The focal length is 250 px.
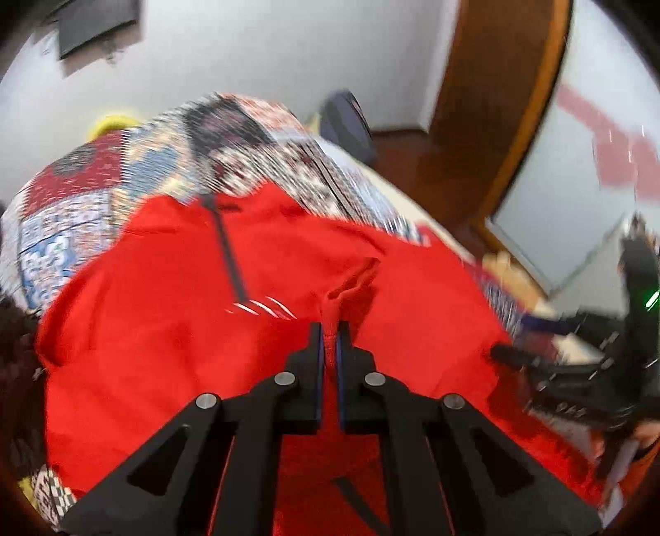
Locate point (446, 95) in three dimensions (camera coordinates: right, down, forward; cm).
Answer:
(86.1, -125.3, 139.0)

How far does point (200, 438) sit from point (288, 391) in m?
0.03

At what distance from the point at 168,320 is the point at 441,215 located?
125.7cm

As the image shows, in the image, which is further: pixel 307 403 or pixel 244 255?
pixel 244 255

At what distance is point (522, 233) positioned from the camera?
910 millimetres

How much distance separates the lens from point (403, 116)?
1600 millimetres

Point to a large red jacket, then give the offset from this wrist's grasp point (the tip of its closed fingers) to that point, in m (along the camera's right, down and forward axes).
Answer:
[185, 313], offset (-0.113, 0.002, 0.044)

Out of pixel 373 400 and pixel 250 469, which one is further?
pixel 373 400

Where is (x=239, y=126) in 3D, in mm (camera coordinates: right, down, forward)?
(-158, -246, 374)

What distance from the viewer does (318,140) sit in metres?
0.43

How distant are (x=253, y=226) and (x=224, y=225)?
0.106 ft

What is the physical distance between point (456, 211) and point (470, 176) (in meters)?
0.54

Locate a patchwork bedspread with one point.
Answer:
(83, 198)

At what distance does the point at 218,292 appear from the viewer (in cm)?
19.5

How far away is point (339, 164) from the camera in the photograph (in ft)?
1.33

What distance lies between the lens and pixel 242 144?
1.136 ft

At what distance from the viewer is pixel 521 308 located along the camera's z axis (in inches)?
9.08

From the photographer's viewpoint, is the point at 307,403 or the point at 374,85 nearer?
the point at 307,403

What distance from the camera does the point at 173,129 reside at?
379 mm
